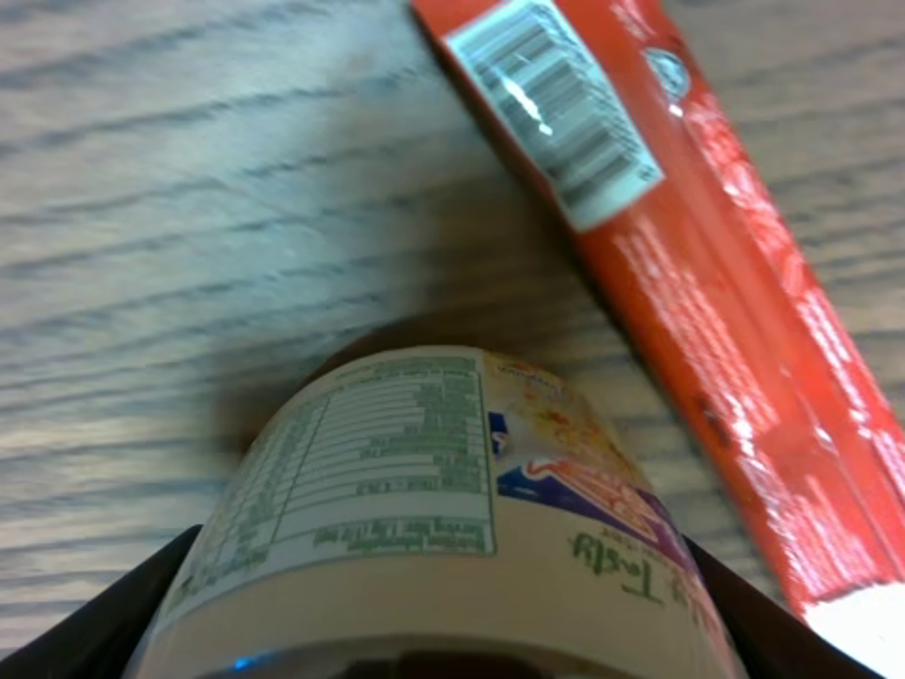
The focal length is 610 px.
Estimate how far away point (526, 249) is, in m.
0.100
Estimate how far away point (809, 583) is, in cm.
10.7
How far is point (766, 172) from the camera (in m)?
0.099
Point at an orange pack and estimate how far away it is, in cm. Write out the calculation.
Location: (579, 74)
Edge pixels: (648, 360), (804, 261)
Apparent size = √((804 − 648)² + (360 − 261)²) = 185 px
True size ≈ 2.8 cm
Depth = focal length × true size / apparent size = 610 × 2.8 / 185 = 9.2 cm
